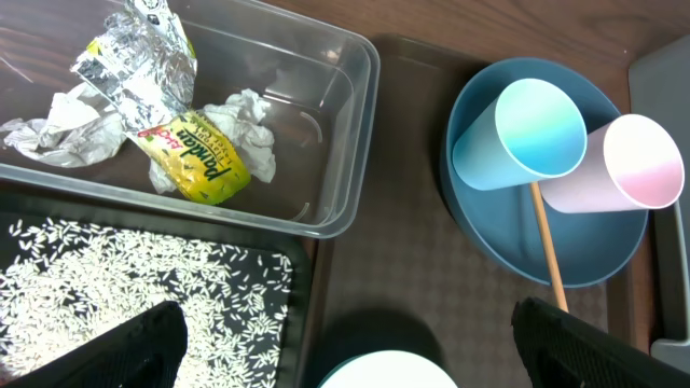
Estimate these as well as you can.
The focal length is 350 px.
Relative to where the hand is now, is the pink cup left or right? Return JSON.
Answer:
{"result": "right"}
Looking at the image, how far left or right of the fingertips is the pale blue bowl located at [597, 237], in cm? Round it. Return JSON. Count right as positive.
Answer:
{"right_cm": 23}
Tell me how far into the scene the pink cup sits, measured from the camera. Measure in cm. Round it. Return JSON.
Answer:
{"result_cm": 29}
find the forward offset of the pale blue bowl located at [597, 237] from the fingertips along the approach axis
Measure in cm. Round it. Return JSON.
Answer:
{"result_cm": 20}
